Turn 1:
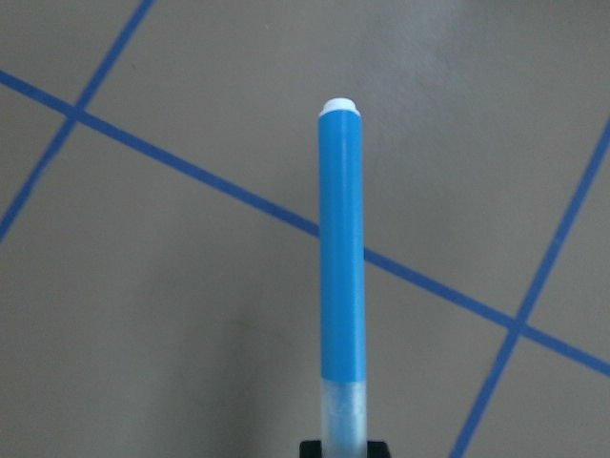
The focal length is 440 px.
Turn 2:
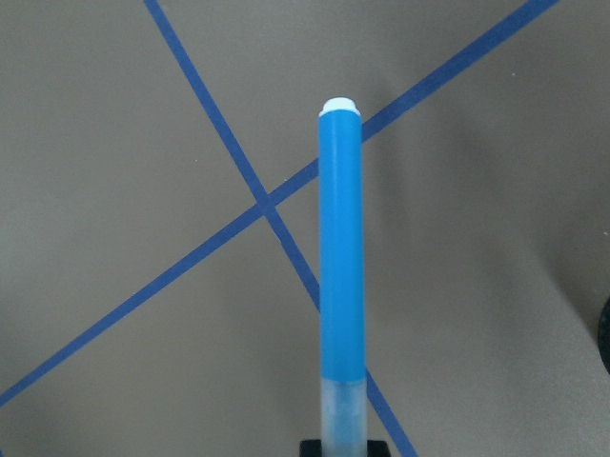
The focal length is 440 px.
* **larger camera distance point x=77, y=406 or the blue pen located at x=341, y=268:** point x=77, y=406
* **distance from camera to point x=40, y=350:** 41.9 centimeters
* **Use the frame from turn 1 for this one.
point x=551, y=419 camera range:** 35.1 centimeters
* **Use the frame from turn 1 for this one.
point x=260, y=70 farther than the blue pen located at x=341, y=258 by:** 21.9 centimeters
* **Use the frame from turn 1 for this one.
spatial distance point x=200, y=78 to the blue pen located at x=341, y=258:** 27.4 centimeters
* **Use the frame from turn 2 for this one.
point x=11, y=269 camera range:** 42.8 centimeters
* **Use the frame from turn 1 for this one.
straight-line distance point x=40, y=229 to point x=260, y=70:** 22.1 centimeters
